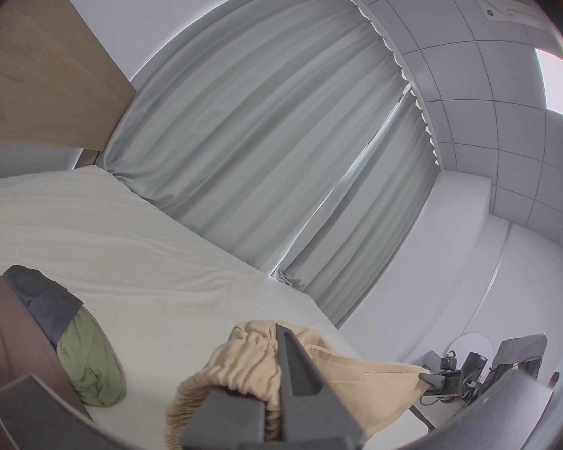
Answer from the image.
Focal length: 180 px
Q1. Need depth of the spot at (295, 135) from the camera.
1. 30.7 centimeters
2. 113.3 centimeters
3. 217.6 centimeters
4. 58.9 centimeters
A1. 2. 113.3 centimeters

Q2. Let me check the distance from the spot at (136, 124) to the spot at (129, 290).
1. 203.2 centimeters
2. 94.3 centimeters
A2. 2. 94.3 centimeters

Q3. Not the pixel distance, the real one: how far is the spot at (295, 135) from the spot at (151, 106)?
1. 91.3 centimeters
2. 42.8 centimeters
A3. 1. 91.3 centimeters

